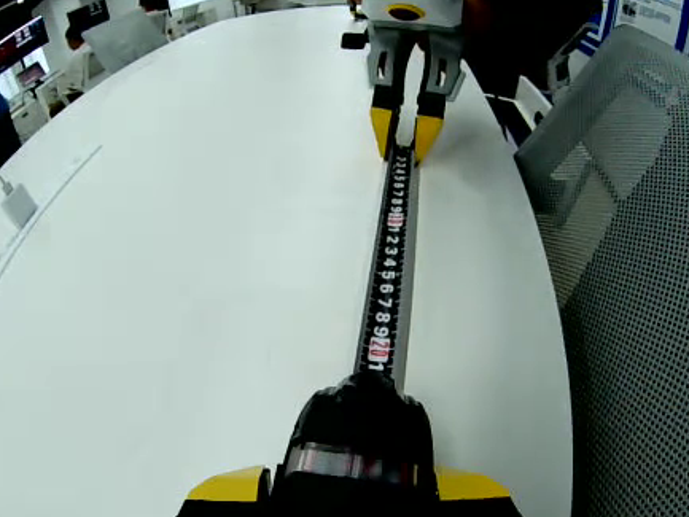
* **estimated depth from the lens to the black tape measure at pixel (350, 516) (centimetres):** 6.3
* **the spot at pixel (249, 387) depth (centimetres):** 17.3
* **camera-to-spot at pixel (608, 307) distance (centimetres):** 18.0
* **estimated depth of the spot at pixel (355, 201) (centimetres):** 26.9
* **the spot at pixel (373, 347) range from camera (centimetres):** 18.4
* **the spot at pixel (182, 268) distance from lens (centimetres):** 23.5
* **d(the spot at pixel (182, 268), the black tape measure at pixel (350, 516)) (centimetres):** 21.8
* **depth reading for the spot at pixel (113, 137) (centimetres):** 44.1
